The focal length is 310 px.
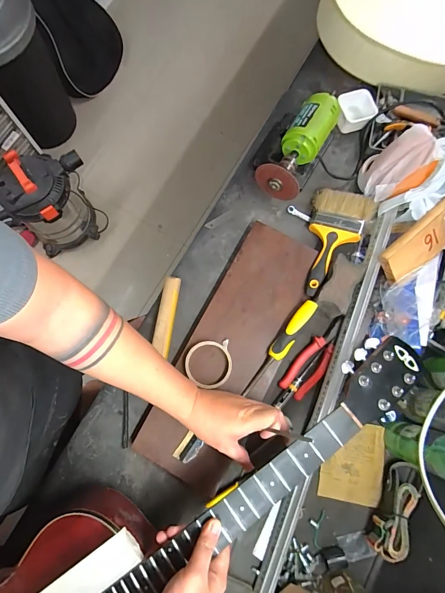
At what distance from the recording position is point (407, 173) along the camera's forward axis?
598 mm

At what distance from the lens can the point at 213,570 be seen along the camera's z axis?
1.286 ft

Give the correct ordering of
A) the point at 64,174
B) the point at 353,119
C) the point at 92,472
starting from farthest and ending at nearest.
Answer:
1. the point at 64,174
2. the point at 353,119
3. the point at 92,472

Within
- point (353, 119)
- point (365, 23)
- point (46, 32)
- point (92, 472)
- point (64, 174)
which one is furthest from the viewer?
point (46, 32)

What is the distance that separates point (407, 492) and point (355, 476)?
0.079 meters

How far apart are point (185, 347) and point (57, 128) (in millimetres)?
1594

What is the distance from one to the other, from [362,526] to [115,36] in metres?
2.179

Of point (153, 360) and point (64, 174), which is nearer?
point (153, 360)

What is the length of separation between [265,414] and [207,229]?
15.54 inches

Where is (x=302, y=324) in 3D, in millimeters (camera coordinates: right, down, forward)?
(142, 51, 574)

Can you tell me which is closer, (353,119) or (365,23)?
(353,119)

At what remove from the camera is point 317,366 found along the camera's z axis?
60.0 cm

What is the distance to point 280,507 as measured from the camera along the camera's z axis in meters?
0.551

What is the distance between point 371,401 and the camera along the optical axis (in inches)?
18.91

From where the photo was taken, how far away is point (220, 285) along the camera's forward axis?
61.5 cm

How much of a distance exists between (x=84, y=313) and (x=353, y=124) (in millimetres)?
690

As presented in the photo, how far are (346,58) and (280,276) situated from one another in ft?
1.825

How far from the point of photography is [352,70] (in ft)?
2.525

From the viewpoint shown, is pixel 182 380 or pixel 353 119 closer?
pixel 182 380

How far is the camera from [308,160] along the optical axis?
0.621 m

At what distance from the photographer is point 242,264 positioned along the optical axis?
63.1 cm

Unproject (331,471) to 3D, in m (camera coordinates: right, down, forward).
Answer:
(0.198, 0.323, 0.577)

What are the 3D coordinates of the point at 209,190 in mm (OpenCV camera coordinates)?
(-74, -530, 1557)
